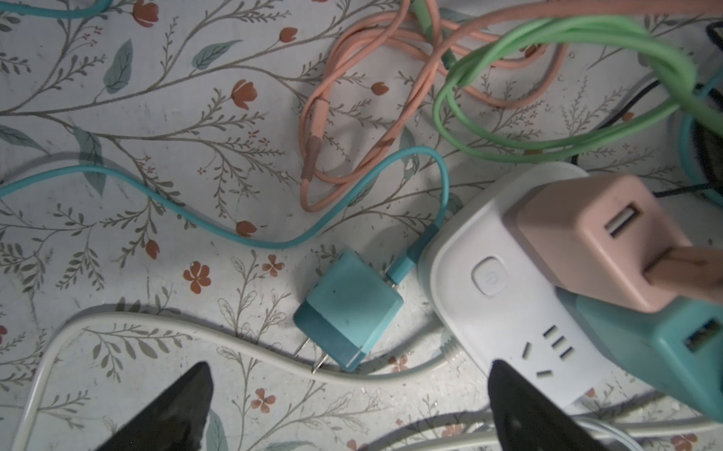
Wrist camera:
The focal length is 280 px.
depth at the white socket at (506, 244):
5.5 inches
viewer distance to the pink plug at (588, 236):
3.7 inches
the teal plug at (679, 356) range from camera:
3.7 inches
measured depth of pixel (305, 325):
5.5 inches
